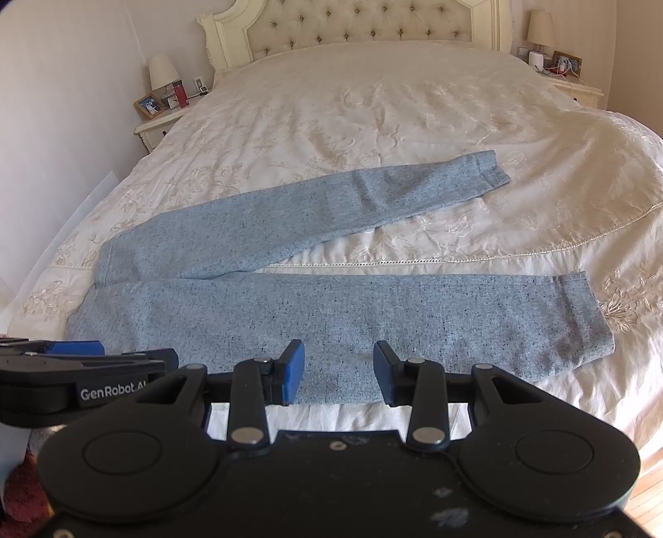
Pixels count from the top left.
Q: Tell me which of the point at column 315, row 215 and the tufted cream headboard at column 364, row 25 is more distant from the lens.
A: tufted cream headboard at column 364, row 25
Q: What is the distance between the camera and the cream bedside cabinet at column 159, row 128 (cm)?
A: 162.7
Q: How far are the tufted cream headboard at column 364, row 25 and the cream bedside cabinet at column 159, row 128 from each other (cm)?
A: 146.2
